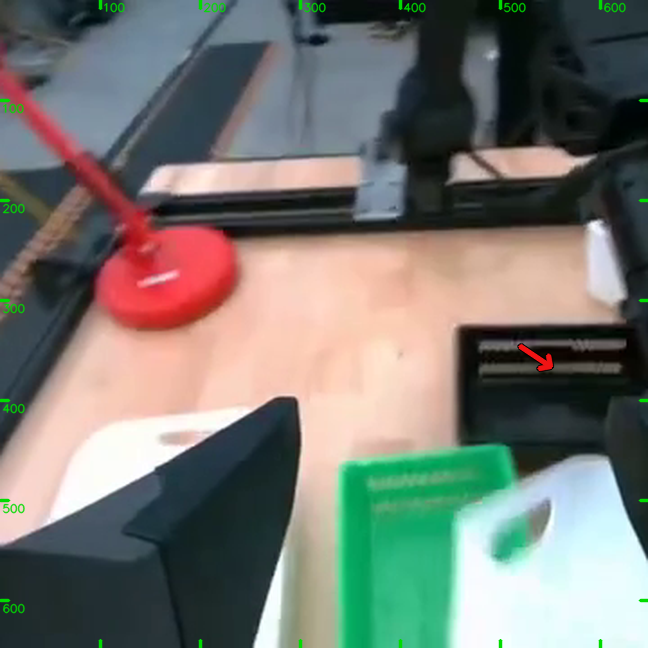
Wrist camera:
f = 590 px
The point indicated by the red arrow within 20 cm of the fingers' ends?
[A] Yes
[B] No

B

